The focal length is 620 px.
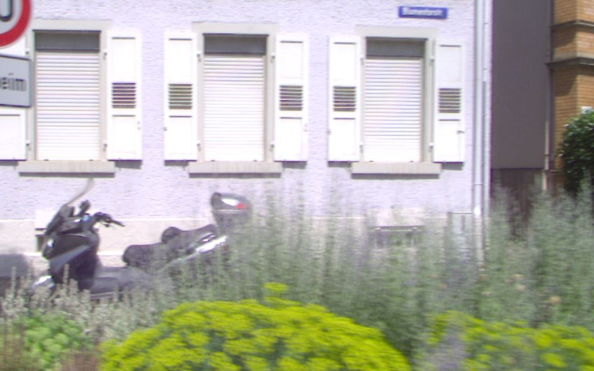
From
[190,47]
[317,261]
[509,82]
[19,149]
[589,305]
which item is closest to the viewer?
[317,261]

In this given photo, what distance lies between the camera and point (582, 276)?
4.38 m

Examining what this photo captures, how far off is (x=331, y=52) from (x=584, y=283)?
6.02 metres

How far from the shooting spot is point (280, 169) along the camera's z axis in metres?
9.73

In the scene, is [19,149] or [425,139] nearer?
[19,149]

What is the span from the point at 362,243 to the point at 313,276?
0.36 meters

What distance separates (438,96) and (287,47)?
8.19ft

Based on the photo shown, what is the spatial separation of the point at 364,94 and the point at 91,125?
427 centimetres

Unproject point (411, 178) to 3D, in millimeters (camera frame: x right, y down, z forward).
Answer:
(1756, -110, 10300)

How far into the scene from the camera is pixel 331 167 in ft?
32.6

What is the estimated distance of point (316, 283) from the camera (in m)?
4.15

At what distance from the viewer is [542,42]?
16.4m

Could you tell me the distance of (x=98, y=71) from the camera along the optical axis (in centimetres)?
920

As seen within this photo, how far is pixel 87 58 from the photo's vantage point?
30.0ft

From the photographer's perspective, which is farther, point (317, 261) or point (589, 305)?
point (589, 305)

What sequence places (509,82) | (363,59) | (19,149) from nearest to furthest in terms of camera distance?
(19,149)
(363,59)
(509,82)

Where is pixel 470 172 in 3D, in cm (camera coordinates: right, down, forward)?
(269, -21, 1052)

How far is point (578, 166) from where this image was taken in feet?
46.6

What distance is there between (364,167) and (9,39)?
7002 mm

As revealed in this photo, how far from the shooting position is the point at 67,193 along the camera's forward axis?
897cm

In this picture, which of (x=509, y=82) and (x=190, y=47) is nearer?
(x=190, y=47)

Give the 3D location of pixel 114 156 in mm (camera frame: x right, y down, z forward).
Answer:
(-2736, -418, 9057)

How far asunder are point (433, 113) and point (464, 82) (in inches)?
27.1
